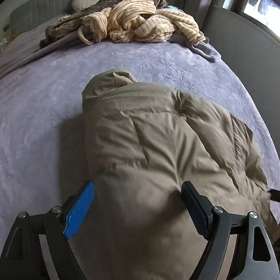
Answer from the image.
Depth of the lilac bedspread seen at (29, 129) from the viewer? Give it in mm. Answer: Roughly 228 millimeters
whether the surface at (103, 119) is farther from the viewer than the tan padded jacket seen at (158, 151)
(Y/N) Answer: Y
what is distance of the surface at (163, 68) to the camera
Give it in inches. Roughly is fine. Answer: Roughly 14 inches
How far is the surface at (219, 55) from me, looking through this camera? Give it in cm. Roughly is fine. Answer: Roughly 44 centimeters
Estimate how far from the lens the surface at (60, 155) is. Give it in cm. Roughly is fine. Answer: Roughly 22 centimeters
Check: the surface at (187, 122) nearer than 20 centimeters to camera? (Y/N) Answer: Y
